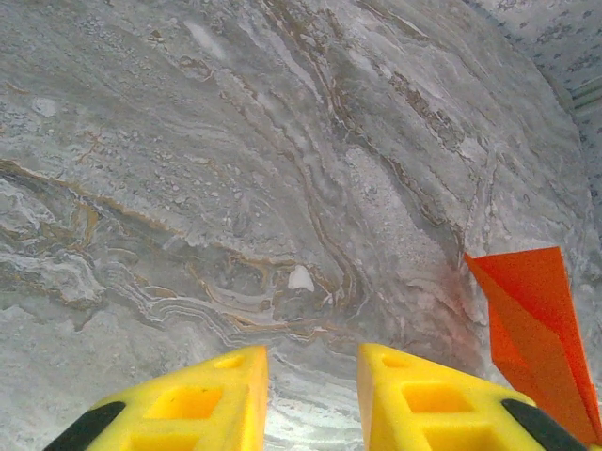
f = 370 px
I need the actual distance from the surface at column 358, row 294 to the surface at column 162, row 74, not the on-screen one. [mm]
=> Somewhere around 206 millimetres.
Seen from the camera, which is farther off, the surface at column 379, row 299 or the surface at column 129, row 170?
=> I'd go with the surface at column 379, row 299.
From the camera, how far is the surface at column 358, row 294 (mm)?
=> About 285 millimetres.
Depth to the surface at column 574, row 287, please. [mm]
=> Roughly 508 millimetres from the viewpoint.
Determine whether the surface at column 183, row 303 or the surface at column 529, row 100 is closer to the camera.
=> The surface at column 183, row 303, by the look of it.
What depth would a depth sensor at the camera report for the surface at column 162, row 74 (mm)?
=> About 233 millimetres.
